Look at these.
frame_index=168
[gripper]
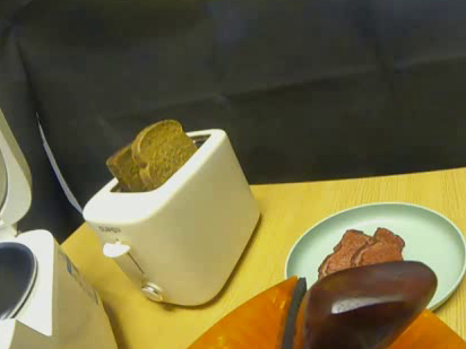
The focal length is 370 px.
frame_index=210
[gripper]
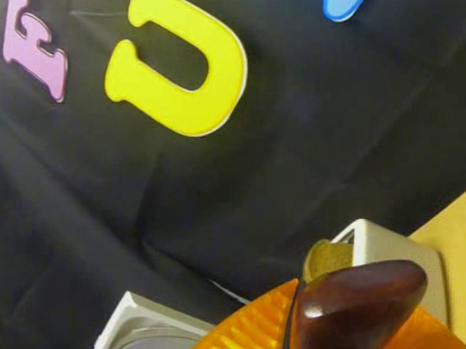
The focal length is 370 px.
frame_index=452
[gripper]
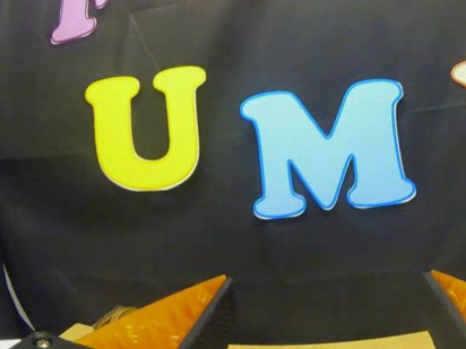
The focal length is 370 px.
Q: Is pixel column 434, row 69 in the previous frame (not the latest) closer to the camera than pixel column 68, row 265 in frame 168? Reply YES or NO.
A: NO
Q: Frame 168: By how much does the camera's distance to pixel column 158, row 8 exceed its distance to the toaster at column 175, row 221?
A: 0.197 meters
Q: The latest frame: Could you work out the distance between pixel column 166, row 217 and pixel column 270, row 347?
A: 0.410 meters
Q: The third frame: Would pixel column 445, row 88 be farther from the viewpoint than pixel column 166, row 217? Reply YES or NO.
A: NO
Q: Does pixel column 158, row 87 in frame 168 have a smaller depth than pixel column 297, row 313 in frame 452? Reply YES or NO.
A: YES
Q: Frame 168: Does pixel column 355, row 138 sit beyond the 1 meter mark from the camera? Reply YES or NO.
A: NO
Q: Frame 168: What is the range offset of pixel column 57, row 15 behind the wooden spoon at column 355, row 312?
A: 0.594 meters
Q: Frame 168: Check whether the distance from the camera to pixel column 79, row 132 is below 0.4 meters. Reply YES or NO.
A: NO
